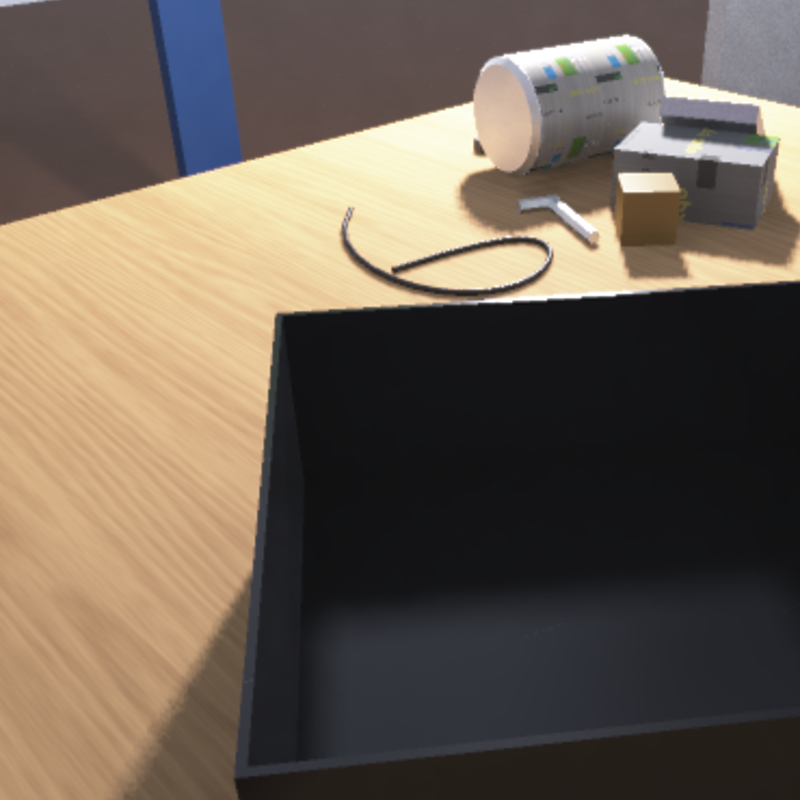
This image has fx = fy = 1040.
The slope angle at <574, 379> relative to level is 90°.
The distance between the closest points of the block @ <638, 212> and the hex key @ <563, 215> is 0.01 metres.
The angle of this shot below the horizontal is 30°.
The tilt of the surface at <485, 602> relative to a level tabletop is 0°.
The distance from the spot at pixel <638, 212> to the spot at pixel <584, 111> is 0.12 metres.
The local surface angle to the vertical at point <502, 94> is 0°.
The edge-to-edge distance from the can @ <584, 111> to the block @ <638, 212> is 0.07 metres.
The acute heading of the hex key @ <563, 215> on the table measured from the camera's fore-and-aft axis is 14°.
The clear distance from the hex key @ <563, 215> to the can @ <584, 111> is 0.04 metres.
